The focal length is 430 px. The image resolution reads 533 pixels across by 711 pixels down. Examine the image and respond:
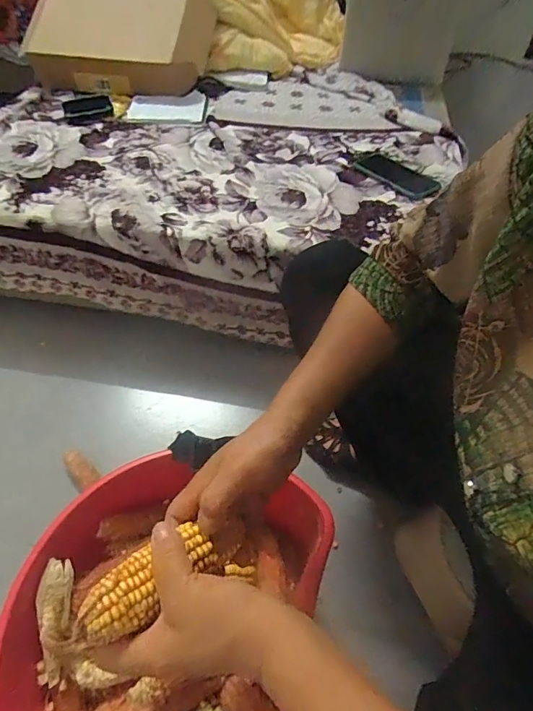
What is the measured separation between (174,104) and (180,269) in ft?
1.657

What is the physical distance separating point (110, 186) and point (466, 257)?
69.5 cm

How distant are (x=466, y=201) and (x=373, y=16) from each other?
108.0 cm

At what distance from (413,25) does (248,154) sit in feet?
1.959

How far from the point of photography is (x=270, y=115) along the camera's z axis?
1.030 m

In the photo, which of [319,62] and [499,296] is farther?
[319,62]

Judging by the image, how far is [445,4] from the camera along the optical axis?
3.440ft

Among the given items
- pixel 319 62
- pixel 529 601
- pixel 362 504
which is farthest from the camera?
pixel 319 62

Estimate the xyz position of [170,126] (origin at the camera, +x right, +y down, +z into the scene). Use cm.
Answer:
(-21.2, -50.7, 94.4)

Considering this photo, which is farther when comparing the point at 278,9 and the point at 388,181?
the point at 278,9

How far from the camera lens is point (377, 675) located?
53.2 centimetres

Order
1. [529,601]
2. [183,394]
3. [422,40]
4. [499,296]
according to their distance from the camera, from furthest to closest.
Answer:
[422,40] > [183,394] > [529,601] > [499,296]

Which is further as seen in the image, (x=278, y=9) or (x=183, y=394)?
(x=278, y=9)

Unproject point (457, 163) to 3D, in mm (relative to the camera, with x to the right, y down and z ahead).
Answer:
(389, -390, 866)

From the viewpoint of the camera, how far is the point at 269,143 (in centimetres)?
92.5

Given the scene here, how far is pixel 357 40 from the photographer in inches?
43.76

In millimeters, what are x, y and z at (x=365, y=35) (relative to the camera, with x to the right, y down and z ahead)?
(255, -829, 1101)

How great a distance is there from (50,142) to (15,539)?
772mm

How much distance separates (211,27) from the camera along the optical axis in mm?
1169

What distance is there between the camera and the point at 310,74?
46.37 inches

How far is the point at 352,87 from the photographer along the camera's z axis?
1109mm

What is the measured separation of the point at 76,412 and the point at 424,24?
1.223 m

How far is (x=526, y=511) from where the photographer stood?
0.232 metres
